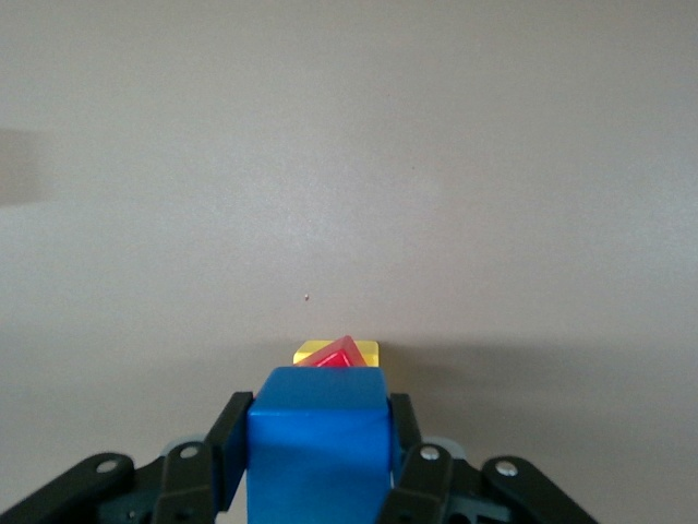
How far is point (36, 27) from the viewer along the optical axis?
301mm

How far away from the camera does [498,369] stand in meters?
0.281

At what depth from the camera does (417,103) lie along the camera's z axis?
288 mm

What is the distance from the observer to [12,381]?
0.297m

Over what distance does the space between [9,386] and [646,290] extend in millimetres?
444

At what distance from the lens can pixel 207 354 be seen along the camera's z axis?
0.291m

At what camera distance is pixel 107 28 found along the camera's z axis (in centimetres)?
29.9

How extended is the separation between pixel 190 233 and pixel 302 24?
16.5 cm

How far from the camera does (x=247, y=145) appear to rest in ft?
0.959

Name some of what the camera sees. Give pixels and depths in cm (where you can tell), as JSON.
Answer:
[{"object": "red block", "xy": [336, 356], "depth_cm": 18.6}, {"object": "blue block", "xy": [320, 432], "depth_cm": 13.4}, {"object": "yellow cube", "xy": [368, 349]}]

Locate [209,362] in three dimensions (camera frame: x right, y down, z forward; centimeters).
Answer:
(-9.8, 6.9, 29.1)

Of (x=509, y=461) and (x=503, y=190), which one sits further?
(x=503, y=190)

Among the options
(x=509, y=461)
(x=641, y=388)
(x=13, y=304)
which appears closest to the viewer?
(x=509, y=461)

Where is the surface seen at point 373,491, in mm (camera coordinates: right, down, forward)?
(7, 73, 134)

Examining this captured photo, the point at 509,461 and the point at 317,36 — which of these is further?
the point at 317,36

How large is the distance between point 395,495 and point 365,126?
9.60 inches

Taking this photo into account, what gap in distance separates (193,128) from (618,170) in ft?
0.958

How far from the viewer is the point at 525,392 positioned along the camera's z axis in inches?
11.03
